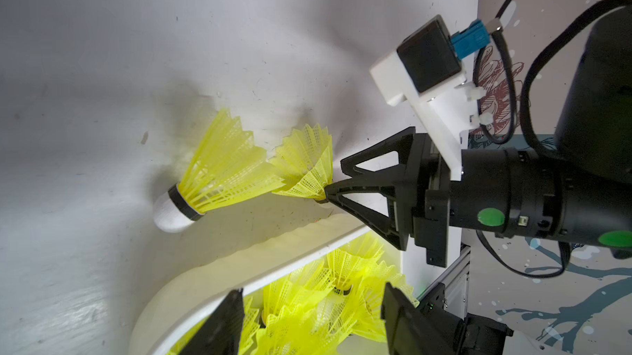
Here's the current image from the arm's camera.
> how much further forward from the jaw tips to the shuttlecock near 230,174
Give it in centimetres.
Approximately 6.4cm
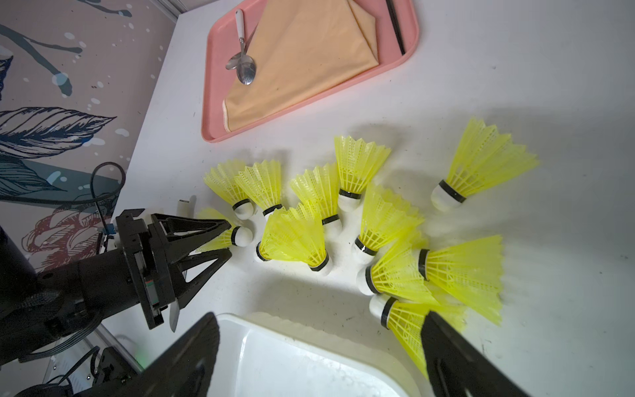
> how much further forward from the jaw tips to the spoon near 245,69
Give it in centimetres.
Approximately 36.7cm
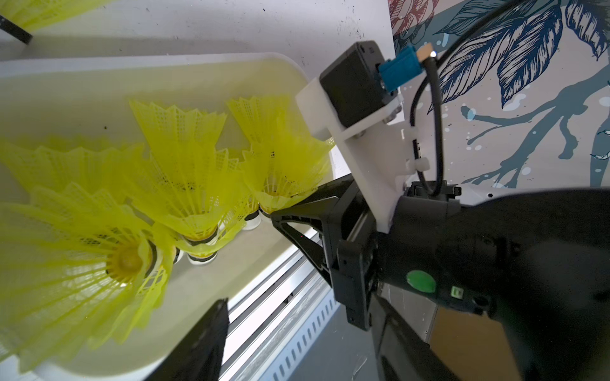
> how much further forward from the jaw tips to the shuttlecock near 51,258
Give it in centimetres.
Approximately 2.2cm
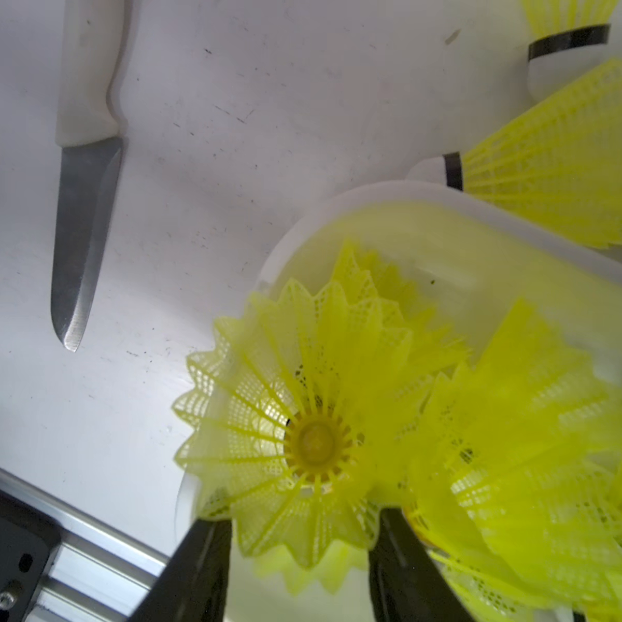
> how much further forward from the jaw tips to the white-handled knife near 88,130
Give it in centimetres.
Approximately 11.1cm
